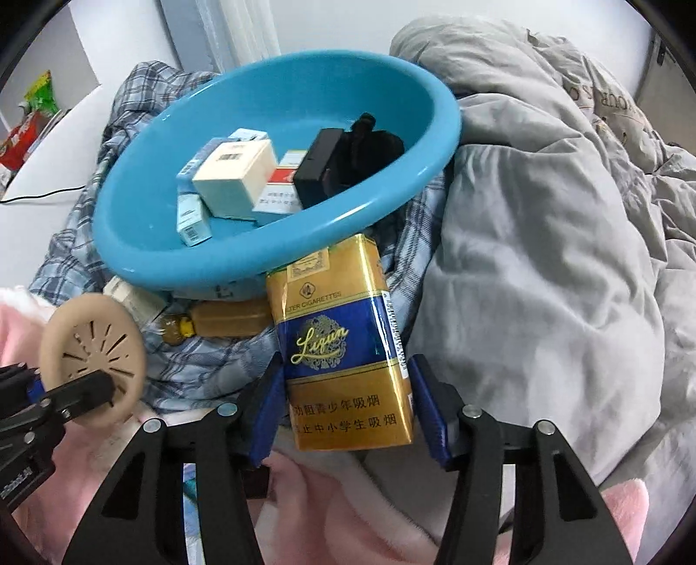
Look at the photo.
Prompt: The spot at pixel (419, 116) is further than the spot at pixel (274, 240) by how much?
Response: 7.5 centimeters

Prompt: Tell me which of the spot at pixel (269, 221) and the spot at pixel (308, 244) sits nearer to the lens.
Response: the spot at pixel (308, 244)

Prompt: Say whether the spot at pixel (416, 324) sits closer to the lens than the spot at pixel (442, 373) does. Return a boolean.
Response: false

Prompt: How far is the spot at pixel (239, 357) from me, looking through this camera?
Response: 16.7 centimeters

